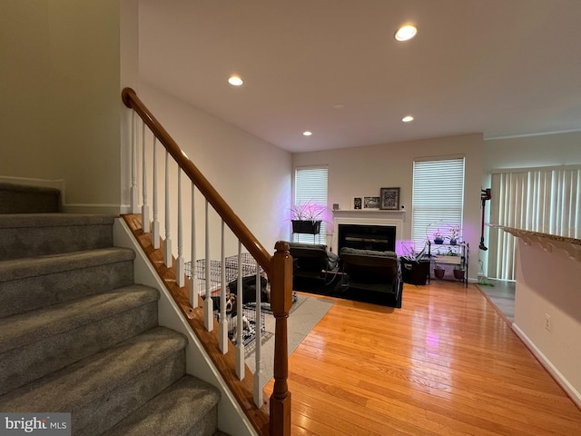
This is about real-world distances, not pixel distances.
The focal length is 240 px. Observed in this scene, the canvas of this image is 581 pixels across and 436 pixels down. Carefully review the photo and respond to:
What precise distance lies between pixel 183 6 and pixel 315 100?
1858mm

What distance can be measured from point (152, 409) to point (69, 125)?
1.90 m

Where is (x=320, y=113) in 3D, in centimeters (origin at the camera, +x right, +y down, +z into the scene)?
(45, -161, 372)

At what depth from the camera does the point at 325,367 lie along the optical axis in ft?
6.82

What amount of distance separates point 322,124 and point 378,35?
7.24 ft

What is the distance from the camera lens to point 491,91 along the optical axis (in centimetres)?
296

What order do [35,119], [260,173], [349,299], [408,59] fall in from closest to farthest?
[35,119] < [408,59] < [349,299] < [260,173]

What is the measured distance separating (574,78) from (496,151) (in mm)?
2525

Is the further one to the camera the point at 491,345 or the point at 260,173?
the point at 260,173

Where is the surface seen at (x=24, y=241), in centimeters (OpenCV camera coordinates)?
(-136, 12, 124)

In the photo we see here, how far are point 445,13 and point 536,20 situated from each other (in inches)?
29.1

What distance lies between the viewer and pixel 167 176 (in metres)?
1.53

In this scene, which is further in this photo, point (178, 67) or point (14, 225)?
point (178, 67)

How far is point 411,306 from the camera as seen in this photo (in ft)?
11.2

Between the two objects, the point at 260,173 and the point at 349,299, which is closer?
the point at 349,299

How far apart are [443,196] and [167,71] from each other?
5168mm

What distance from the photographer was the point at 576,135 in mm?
4387

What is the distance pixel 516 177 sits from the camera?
4.68m

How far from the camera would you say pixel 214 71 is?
2639 millimetres

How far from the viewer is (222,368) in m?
1.23

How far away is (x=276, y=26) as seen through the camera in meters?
1.98

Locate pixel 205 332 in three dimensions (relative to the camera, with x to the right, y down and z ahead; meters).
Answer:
(-0.45, 0.61, 1.30)

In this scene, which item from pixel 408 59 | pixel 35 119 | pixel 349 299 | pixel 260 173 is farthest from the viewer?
pixel 260 173
